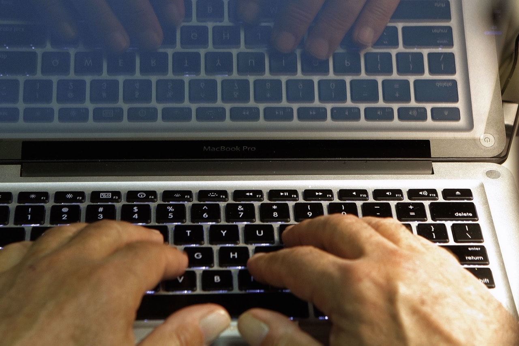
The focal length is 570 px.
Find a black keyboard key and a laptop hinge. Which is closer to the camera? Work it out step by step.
Black keyboard key: at (224, 300), depth ≈ 28.9 cm
Laptop hinge: at (217, 169), depth ≈ 33.3 cm
Depths: 28.9 < 33.3
Closer to the camera: black keyboard key
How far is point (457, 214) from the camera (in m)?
0.32
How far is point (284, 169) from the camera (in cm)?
33.4
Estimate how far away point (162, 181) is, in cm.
32.8
